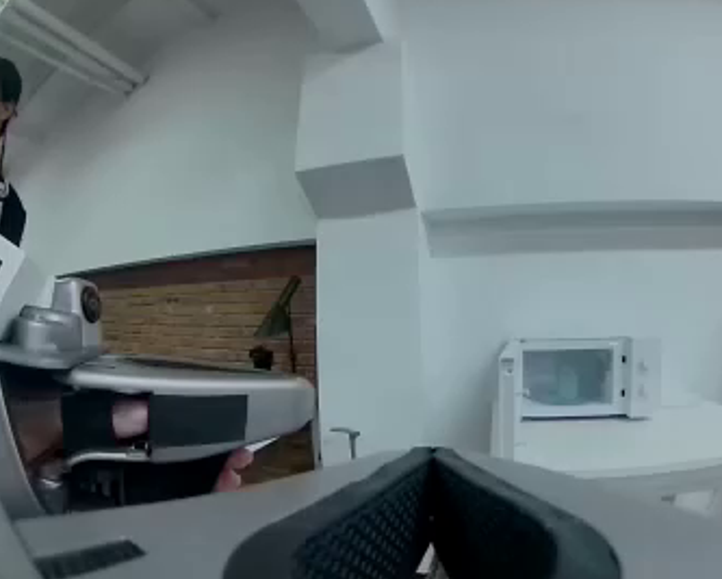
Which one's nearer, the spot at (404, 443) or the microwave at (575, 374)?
the microwave at (575, 374)
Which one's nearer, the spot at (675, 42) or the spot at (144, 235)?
the spot at (675, 42)
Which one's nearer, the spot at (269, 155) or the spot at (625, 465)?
the spot at (625, 465)
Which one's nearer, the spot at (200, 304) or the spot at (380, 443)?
the spot at (380, 443)
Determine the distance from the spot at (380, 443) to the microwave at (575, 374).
0.708 metres
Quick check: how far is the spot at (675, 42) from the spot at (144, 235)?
2.797 metres
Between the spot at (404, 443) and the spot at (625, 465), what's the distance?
0.734 metres
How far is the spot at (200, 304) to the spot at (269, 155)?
0.864 metres
